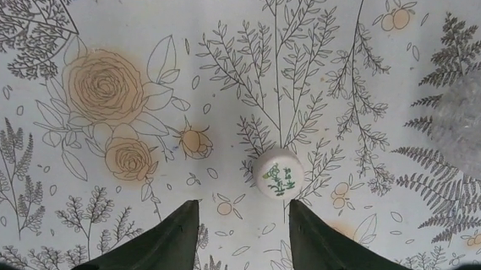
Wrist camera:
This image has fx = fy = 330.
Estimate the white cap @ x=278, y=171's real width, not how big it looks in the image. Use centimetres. From the image, the width of the white cap @ x=278, y=171 is estimated at 3.0 centimeters.
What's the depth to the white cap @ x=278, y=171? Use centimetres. The camera is separated from the white cap @ x=278, y=171 by 19.4 centimeters.
